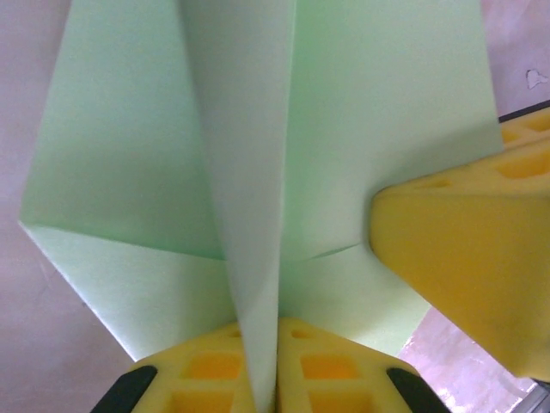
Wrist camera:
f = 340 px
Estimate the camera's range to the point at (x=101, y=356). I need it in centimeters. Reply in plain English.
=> The point at (x=101, y=356) has a depth from the camera of 7 centimetres.
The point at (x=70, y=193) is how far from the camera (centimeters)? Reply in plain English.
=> By my estimate, the point at (x=70, y=193) is 6 centimetres from the camera.
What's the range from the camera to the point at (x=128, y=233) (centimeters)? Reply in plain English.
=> The camera sees the point at (x=128, y=233) at a depth of 7 centimetres.
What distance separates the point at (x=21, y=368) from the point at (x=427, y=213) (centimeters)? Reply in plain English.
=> distance from the point at (x=21, y=368) to the point at (x=427, y=213) is roughly 9 centimetres
